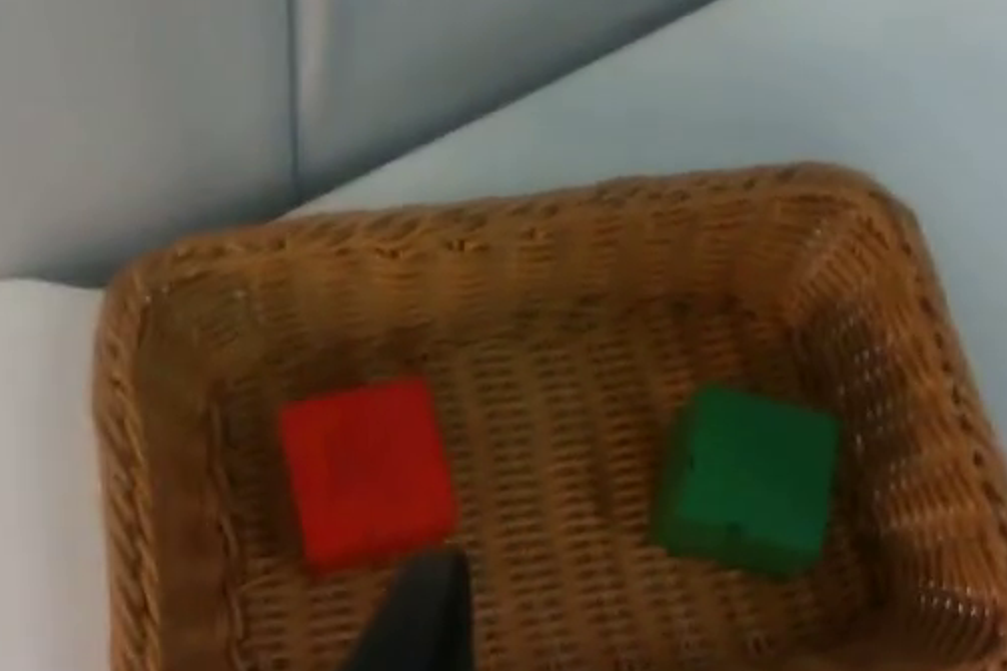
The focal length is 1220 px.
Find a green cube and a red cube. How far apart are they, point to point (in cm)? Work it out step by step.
Green cube: pixel (745, 481), depth: about 40.3 cm
Red cube: pixel (363, 447), depth: about 38.9 cm
Gap in the image plane: about 12.4 cm
Depth gap = 40.3 - 38.9 = 1.4 cm
Total distance = sqrt(gap in the image plane^2 + depth gap^2) = sqrt(12.4^2 + 1.4^2) = 12.5 cm
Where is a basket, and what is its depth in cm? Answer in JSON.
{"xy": [559, 317], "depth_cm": 46.7}
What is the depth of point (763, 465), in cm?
40.6
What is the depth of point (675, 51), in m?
0.544
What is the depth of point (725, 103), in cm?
53.7
